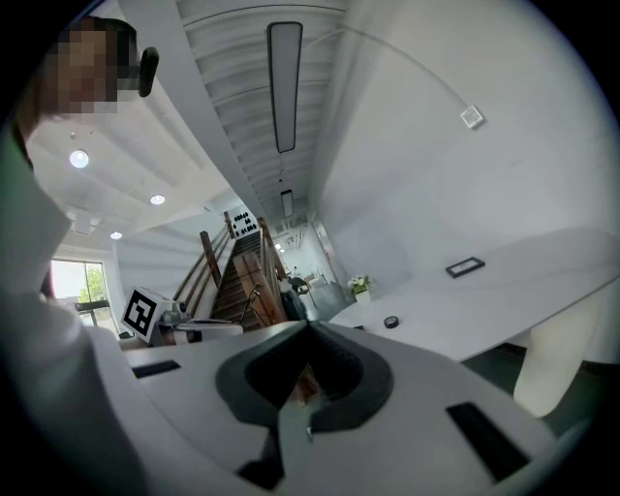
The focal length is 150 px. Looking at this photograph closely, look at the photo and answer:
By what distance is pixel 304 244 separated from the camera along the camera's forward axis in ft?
16.574

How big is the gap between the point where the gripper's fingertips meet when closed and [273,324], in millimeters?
1032

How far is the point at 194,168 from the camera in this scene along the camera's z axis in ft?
13.677

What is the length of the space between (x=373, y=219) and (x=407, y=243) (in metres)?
0.479

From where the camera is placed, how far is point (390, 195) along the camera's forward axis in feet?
3.709

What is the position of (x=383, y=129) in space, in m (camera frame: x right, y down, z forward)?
(0.543, -0.903, 0.860)

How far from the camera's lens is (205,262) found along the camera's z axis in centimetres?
270.2

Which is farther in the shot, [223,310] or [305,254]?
[305,254]

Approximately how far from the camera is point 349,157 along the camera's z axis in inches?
56.01

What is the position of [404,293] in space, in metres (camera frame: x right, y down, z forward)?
(0.432, 0.210, 0.597)

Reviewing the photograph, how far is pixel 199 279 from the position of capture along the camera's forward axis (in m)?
2.197

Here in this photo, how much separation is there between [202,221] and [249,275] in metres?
3.549

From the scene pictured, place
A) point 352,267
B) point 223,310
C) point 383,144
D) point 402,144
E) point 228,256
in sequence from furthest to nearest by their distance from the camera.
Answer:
point 228,256, point 352,267, point 223,310, point 383,144, point 402,144

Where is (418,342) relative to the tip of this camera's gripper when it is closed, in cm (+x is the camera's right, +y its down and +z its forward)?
(28.7, 19.6, 18.7)

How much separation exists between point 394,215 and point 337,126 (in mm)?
1147

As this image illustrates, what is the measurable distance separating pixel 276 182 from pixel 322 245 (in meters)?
2.325

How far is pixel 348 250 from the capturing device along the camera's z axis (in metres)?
2.528

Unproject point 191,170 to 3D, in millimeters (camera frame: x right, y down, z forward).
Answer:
(-4498, -2920, 4145)

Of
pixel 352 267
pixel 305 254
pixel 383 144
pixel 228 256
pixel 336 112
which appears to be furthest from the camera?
pixel 305 254

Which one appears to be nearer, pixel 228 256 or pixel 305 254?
pixel 228 256

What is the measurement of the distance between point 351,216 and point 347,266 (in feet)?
4.156

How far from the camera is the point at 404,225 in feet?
3.694

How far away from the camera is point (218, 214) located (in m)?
4.689

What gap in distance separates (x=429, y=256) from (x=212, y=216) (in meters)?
5.315

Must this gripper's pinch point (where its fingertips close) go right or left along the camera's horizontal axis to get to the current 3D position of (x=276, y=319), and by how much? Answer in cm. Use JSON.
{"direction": "left", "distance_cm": 24.7}

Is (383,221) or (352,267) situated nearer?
(383,221)

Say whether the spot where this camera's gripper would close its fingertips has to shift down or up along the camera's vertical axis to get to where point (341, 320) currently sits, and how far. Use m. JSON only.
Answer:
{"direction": "down", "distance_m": 0.286}
